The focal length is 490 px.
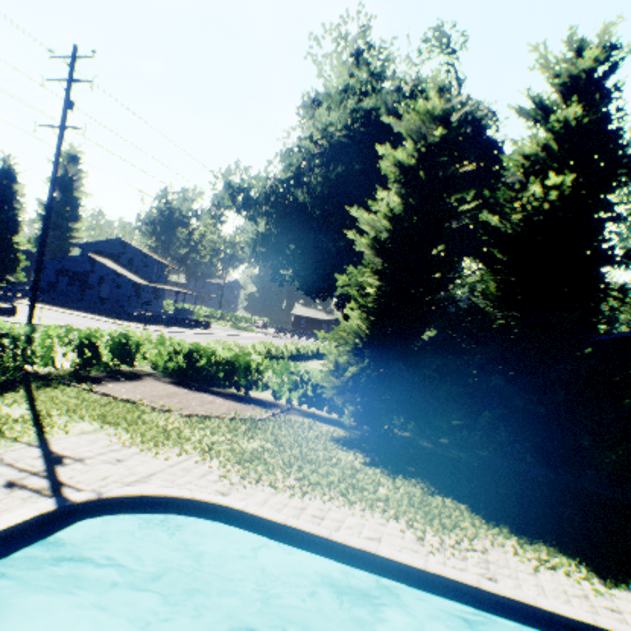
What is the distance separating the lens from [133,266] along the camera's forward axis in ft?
219

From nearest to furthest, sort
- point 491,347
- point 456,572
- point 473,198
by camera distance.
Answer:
point 456,572, point 491,347, point 473,198

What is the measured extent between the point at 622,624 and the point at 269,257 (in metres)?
33.4

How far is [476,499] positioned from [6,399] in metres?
12.9

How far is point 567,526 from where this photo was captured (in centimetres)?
1154

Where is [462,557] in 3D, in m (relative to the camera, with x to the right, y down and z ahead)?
(2.65, 4.39, 8.81)

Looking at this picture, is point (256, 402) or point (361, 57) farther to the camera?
point (361, 57)

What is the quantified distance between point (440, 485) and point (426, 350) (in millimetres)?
4908

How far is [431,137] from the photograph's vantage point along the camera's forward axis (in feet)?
56.1

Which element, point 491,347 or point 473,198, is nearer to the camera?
point 491,347

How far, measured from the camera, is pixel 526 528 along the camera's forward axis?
1090 cm

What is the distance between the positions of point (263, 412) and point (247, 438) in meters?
4.13

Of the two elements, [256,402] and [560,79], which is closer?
[560,79]

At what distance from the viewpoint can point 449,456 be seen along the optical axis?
1643 cm

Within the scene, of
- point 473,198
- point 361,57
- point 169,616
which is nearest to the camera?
point 169,616

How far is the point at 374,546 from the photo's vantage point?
8.40m

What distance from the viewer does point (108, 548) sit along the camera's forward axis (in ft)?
27.5

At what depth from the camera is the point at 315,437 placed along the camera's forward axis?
15590mm

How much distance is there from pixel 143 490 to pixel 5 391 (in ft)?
25.3

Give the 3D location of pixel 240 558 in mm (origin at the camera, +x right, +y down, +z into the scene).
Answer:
(-1403, 4554, 8860)

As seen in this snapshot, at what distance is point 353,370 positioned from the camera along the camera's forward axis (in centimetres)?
1522

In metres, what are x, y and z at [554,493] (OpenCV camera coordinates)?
(7.01, 5.29, 14.61)

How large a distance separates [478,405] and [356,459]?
417cm
